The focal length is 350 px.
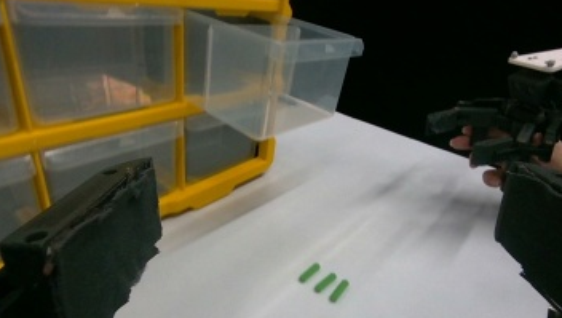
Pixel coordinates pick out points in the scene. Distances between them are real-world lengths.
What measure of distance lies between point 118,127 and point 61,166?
0.051 metres

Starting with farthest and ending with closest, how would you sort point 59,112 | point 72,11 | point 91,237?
point 59,112
point 72,11
point 91,237

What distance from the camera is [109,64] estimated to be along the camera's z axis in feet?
0.877

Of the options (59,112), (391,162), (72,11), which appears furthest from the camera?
(391,162)

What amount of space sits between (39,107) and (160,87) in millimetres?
93

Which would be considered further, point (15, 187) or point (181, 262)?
point (181, 262)

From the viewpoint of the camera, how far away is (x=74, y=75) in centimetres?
25.1

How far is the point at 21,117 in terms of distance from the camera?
0.769 feet

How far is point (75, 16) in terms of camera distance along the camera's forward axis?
0.227 metres

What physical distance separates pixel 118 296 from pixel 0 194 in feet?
0.749

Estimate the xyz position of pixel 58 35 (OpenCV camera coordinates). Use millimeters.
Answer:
(-147, -81, 234)

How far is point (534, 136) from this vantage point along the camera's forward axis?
344 millimetres

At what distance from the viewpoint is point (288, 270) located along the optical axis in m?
0.317

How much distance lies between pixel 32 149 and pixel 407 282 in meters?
0.323

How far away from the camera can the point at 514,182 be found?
0.085m

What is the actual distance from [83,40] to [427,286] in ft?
1.145

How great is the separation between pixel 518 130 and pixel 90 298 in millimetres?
413

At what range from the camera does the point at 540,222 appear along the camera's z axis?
0.077m

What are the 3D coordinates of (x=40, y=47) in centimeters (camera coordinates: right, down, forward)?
(-15.5, -7.2, 22.9)

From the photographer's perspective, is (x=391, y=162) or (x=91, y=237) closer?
(x=91, y=237)

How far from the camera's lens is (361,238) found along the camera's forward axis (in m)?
0.371

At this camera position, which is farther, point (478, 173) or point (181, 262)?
point (478, 173)

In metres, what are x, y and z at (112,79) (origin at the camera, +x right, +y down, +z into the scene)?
(-0.130, -0.062, 0.273)
